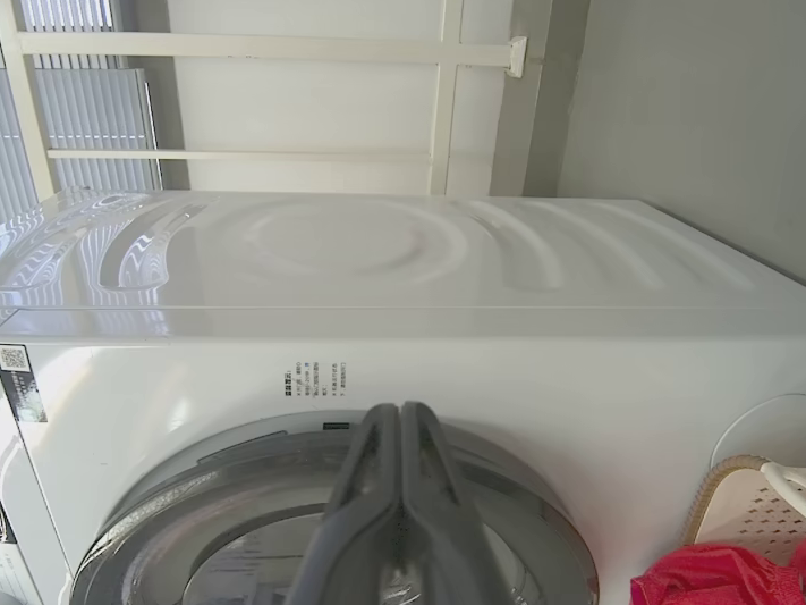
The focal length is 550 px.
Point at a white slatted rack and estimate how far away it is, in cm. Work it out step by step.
Pixel: (446, 53)
Opposite edges: (5, 61), (523, 61)
Size in the image = 523 − 5 = 518 px
Actual size ≈ 88.2 cm
Depth = focal length × actual size / size in the image = 550 × 88.2 / 518 = 93.6 cm
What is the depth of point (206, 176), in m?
1.09
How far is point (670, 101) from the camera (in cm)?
73.1
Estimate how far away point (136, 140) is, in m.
1.03
